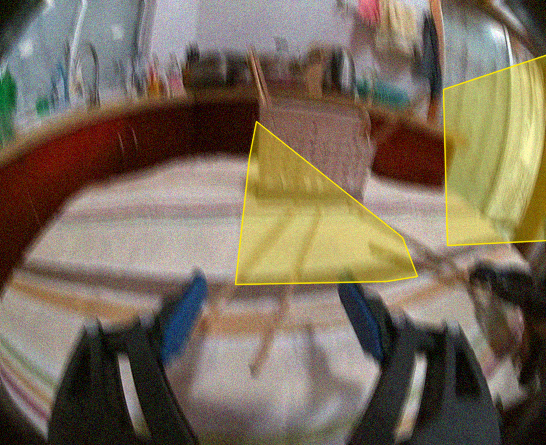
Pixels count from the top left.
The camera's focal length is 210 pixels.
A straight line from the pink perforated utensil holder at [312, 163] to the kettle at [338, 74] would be 66 cm long.
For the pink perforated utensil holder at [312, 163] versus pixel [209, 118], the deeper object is pixel [209, 118].
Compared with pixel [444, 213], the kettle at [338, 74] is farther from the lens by 32 cm.
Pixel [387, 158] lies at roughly 63 cm from the camera.
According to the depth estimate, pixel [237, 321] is 15 cm from the camera.
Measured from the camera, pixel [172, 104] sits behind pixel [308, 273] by 49 cm.
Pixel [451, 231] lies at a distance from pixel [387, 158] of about 43 cm.
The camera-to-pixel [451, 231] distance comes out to 28 cm.
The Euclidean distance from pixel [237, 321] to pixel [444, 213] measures 45 cm.
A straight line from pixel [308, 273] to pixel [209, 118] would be 87 cm long.
